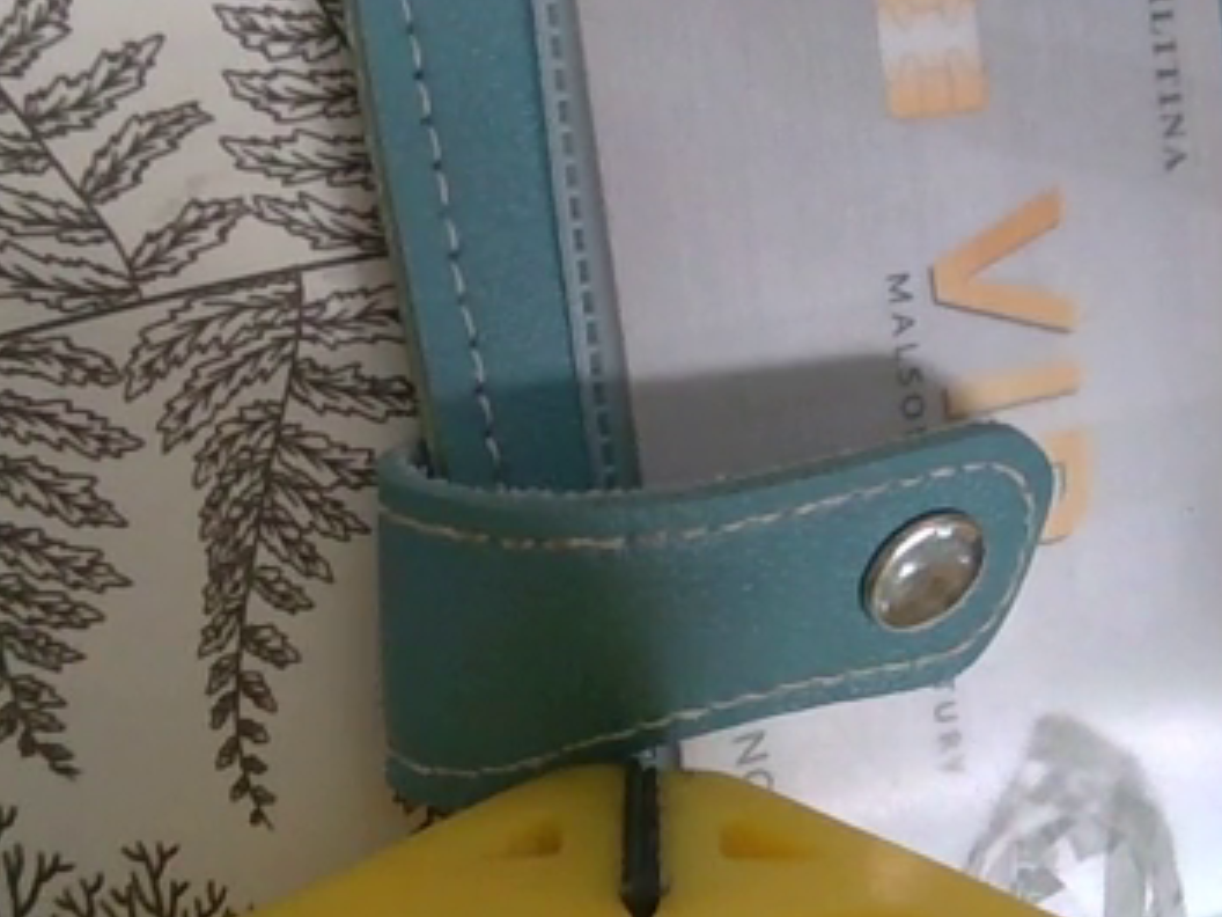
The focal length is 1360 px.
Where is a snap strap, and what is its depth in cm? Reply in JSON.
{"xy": [671, 602], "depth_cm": 8.7}
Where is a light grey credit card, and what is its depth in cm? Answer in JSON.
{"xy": [880, 380], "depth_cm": 9.8}
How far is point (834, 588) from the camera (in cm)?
9.0
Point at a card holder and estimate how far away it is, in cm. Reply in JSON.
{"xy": [501, 276], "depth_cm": 8.9}
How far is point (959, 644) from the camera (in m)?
0.097
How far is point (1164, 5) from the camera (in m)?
0.106
